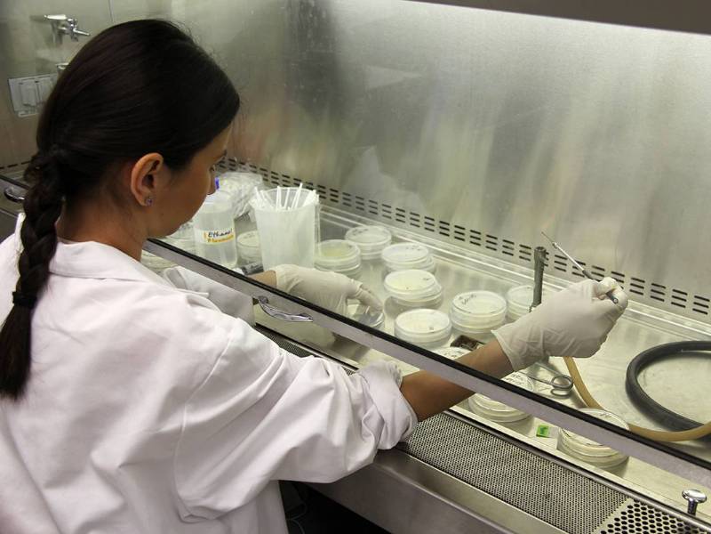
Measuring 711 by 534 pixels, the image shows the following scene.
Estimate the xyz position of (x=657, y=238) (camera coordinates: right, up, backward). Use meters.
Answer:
(0.60, 0.06, -1.49)

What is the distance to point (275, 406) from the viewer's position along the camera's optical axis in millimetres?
1169

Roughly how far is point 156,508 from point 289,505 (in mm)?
982

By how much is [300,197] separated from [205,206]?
21 centimetres

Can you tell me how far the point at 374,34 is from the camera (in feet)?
5.71

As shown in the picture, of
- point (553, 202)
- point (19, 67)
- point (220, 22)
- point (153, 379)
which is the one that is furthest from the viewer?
point (19, 67)

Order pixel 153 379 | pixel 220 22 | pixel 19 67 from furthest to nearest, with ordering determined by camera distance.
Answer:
pixel 19 67
pixel 220 22
pixel 153 379

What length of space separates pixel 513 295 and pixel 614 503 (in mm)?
397

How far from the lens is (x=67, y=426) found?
3.67 ft

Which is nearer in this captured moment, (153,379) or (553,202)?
(153,379)

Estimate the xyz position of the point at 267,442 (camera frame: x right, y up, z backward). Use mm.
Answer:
(-138, -274, -1174)

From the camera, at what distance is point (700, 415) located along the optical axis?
1.07 meters

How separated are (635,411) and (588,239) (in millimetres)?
532

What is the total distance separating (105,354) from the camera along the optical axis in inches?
43.1

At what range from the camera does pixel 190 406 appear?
3.64 ft

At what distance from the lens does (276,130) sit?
201cm

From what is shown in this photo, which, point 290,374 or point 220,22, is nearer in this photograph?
point 290,374

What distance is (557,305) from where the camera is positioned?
1235 mm

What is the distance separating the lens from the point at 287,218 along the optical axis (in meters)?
1.59

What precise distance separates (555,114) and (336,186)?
600 millimetres

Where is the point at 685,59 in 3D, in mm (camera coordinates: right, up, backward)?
(593, 373, -1350)

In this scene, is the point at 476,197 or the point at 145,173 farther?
the point at 476,197

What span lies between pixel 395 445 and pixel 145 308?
536 mm
